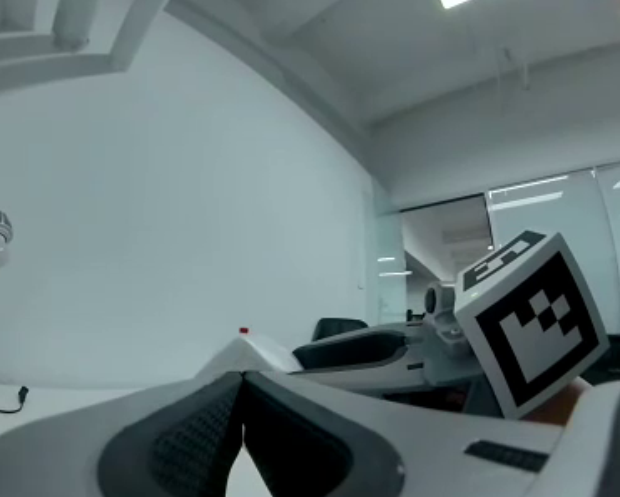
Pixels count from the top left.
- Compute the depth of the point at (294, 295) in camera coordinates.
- About 1281 mm.
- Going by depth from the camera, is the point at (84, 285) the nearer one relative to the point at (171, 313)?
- Yep.
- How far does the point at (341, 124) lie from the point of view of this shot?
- About 2525 mm.
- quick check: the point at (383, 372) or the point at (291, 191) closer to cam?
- The point at (383, 372).
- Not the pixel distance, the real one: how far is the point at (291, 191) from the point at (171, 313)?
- About 903 mm.
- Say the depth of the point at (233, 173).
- About 1048 mm.
